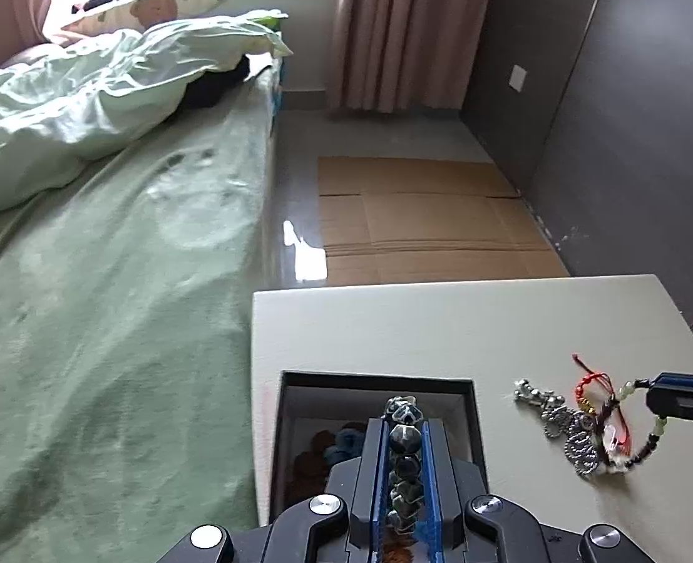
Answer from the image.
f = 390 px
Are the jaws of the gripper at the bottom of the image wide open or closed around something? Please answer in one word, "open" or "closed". Closed
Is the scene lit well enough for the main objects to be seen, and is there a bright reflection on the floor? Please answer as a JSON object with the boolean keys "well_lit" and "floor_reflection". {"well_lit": true, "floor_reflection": true}
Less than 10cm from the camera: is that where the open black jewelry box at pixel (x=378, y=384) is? No.
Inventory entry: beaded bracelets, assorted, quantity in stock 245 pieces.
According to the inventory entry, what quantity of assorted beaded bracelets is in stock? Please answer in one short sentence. The quantity in stock is 245 pieces.
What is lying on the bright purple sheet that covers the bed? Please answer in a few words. The sheet is green; a pale green blanket.
